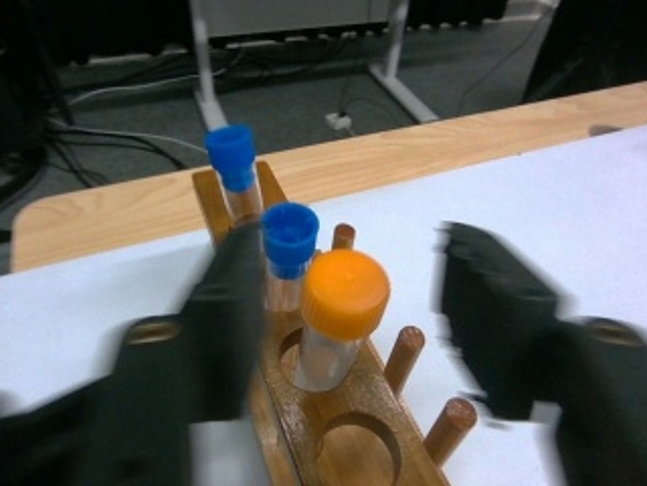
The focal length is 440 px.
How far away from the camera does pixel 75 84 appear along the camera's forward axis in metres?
1.68

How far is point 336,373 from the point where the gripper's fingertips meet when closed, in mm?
31

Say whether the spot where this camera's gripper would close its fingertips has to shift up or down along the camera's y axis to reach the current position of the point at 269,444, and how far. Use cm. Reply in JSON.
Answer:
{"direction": "down", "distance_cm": 4.8}

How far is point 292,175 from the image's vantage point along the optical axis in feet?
1.24

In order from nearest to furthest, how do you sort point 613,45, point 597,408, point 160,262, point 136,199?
point 597,408 < point 160,262 < point 136,199 < point 613,45

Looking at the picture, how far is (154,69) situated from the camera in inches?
70.75

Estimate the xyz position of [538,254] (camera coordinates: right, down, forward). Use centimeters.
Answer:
(14.6, 0.8, 30.0)

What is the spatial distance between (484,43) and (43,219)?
2371 millimetres

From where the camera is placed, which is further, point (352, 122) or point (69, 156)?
point (352, 122)

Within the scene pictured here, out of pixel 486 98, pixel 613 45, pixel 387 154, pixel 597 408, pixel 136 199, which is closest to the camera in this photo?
pixel 597 408

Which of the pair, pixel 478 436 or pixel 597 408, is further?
pixel 478 436

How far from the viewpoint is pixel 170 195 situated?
0.35 metres

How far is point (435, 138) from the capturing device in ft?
1.42

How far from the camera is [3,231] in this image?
1.08 m

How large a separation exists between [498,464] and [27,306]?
0.846 ft

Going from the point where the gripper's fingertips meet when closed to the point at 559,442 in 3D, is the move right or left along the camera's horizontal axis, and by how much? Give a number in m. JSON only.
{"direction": "right", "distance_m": 0.029}

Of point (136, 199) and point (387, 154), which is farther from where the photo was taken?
point (387, 154)

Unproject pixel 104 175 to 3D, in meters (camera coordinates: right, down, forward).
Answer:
(-0.668, -0.206, 1.317)

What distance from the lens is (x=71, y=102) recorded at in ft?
5.22

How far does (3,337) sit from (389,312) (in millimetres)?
210

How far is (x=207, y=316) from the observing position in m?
0.07

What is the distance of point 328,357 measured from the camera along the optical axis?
116 mm

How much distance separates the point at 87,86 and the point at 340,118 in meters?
0.99

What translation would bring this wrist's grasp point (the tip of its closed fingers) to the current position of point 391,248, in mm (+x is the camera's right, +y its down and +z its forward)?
(38, -4, 181)

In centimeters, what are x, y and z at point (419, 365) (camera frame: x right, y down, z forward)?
(5.1, 6.5, 23.4)

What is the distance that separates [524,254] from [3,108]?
52.38 inches
